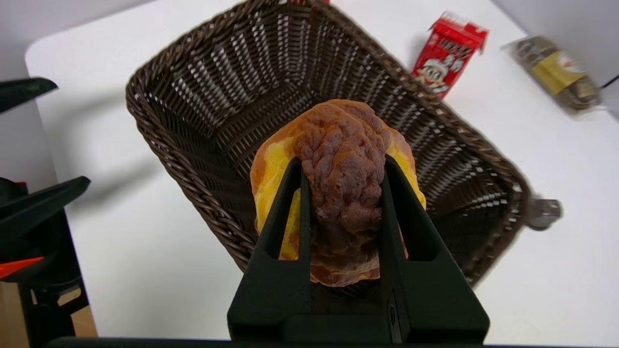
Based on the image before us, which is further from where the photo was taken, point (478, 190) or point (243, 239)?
point (478, 190)

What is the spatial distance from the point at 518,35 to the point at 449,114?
318 mm

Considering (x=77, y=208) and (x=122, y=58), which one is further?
(x=122, y=58)

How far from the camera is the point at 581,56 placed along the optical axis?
1.359 ft

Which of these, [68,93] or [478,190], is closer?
[478,190]

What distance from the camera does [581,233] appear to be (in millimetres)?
344

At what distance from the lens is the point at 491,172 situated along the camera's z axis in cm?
26.5

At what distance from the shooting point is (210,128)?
14.75 inches

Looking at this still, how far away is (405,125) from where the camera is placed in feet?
1.02

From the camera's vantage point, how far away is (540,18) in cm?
44.8

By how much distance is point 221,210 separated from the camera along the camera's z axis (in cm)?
24.1

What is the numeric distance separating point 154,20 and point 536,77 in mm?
552

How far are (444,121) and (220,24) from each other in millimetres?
236

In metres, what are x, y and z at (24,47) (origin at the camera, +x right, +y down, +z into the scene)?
(-0.400, -0.182, 0.436)

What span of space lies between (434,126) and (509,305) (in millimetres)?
194

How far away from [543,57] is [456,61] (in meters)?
0.16

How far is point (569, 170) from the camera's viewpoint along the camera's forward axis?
0.38 meters

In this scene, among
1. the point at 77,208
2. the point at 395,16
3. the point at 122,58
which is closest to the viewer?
the point at 77,208

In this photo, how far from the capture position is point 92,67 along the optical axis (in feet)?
1.39

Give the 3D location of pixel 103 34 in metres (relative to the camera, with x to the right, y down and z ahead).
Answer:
(-0.298, -0.207, 0.447)

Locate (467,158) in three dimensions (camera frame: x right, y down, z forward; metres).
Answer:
(0.137, -0.018, 0.277)

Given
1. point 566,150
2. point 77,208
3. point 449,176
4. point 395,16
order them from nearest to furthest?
point 449,176, point 77,208, point 566,150, point 395,16

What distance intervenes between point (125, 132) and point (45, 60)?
177 mm
